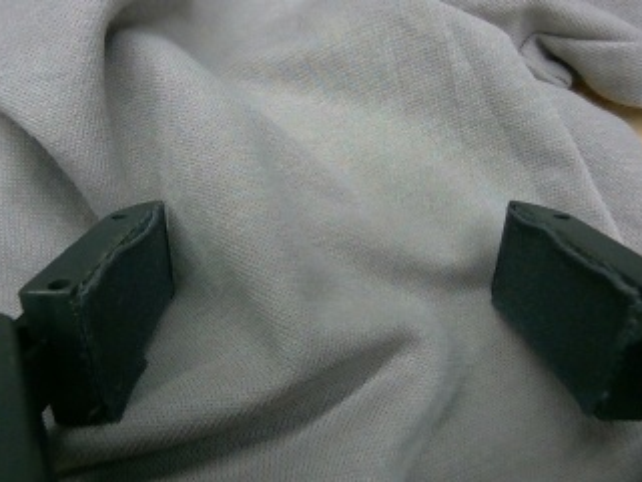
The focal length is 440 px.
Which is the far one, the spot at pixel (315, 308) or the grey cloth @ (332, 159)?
grey cloth @ (332, 159)

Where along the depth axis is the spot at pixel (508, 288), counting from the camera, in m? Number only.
0.09

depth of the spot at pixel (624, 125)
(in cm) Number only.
13

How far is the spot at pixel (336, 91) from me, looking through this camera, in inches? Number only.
5

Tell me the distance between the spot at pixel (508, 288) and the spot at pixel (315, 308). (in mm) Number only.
40

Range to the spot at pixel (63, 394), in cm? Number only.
6

